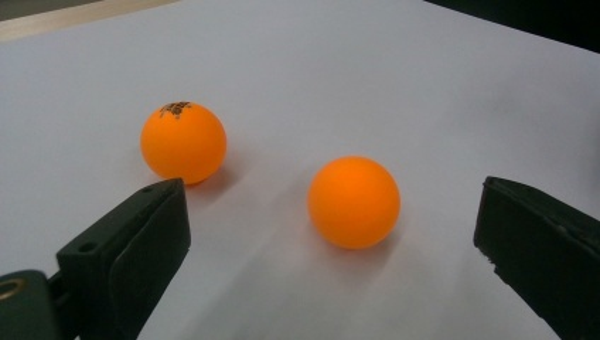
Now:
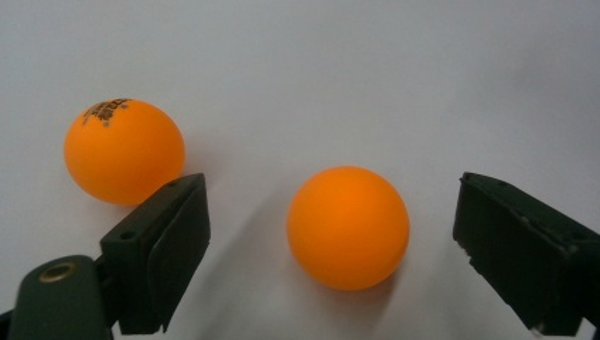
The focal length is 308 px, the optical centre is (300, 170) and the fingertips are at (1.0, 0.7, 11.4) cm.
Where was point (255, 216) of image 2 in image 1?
[279, 197]
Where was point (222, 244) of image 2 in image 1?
[251, 217]
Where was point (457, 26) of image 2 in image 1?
[449, 58]
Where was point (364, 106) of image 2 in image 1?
[370, 119]
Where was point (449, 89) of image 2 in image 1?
[440, 108]
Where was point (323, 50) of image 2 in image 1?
[339, 72]
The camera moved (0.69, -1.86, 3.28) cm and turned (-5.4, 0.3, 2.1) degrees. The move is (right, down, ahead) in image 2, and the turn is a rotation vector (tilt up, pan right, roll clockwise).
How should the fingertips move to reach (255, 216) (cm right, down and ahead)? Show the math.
Same point in image 1: (279, 197)
Lens distortion: small
With the camera's turn undone = (279, 197) rotated by (5.4, -0.3, -2.1) degrees = (278, 169)
Shift in y = 169 - 216 = -47 px
Pixels from centre = 169 - 170 = -1 px
Depth = (focal length * move down - pixels from centre * move ahead) / shift = (308 * (-1.86) - (-1) * 3.28) / (-47) = (-572.88 - (-3.28)) / (-47) = -569.6 / (-47) = 12.1 cm
Right of the camera = (x - centre x) * depth / focal length = (255 - 300) * 12.1 / 308 = -1.8 cm
Down from the camera = (y - centre y) * depth / focal length = (216 - 170) * 12.1 / 308 = 1.8 cm
Offset = (right, down, depth) - fingertips = (-1.8, 1.8, 12.1) - (1.0, 0.7, 11.4) = (-2.8, 1.1, 0.7) cm
Between the fingers? maybe
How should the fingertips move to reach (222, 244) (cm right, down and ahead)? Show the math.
Same point in image 1: (251, 217)
Lens distortion: small
With the camera's turn undone = (251, 217) rotated by (5.4, -0.3, -2.1) degrees = (251, 189)
Shift in y = 189 - 244 = -55 px
Pixels from centre = 189 - 170 = 19 px
Depth = (focal length * move down - pixels from centre * move ahead) / shift = (308 * (-1.86) - 19 * 3.28) / (-55) = (-572.88 - 62.32) / (-55) = -635.2 / (-55) = 11.5 cm
Right of the camera = (x - centre x) * depth / focal length = (222 - 300) * 11.5 / 308 = -2.9 cm
Down from the camera = (y - centre y) * depth / focal length = (244 - 170) * 11.5 / 308 = 2.8 cm
Offset = (right, down, depth) - fingertips = (-2.9, 2.8, 11.5) - (1.0, 0.7, 11.4) = (-3.9, 2.1, 0.1) cm
Between the fingers? no
